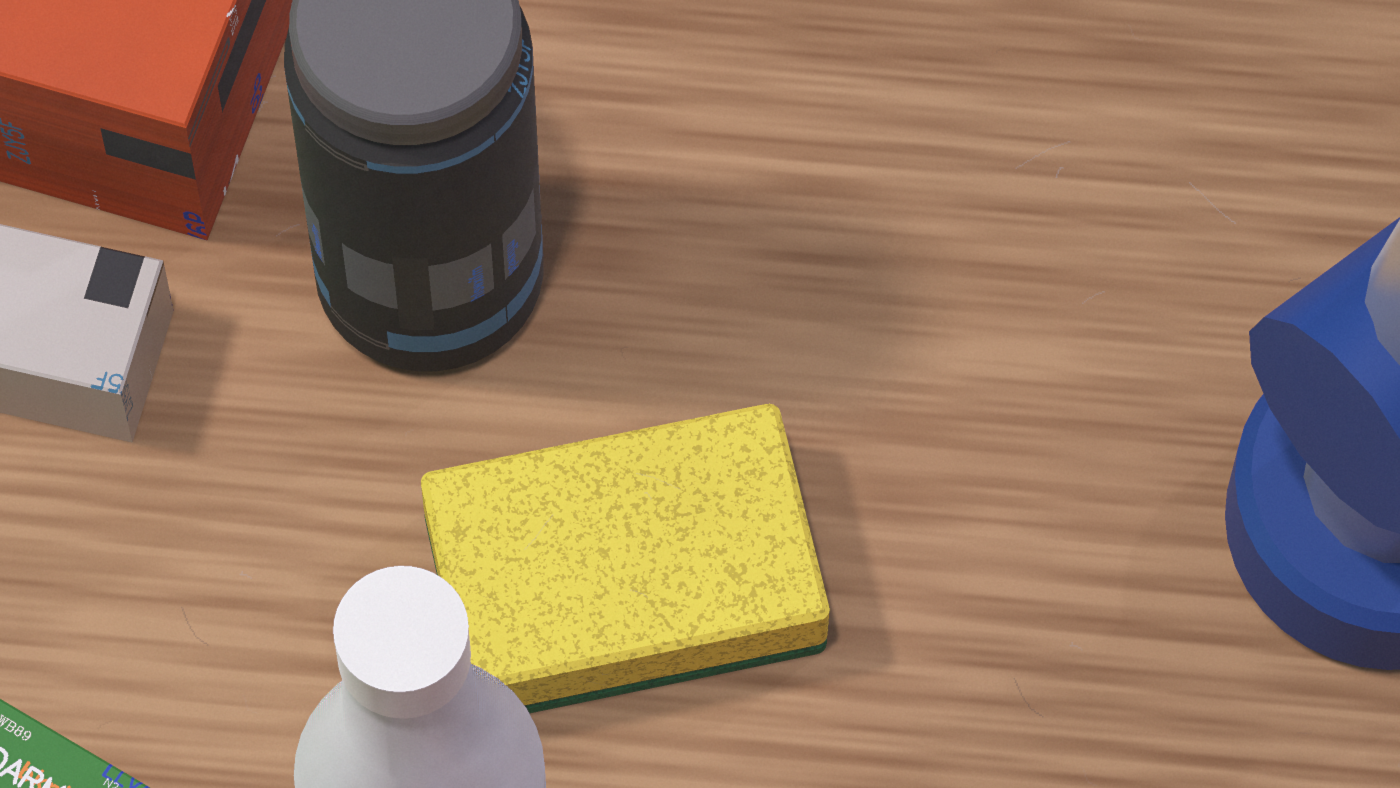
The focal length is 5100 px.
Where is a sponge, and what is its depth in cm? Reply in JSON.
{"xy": [631, 558], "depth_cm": 136.0}
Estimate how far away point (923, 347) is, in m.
1.42
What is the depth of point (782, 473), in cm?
137.1
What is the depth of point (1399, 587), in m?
1.35
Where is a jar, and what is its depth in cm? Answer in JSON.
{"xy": [418, 173], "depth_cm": 129.5}
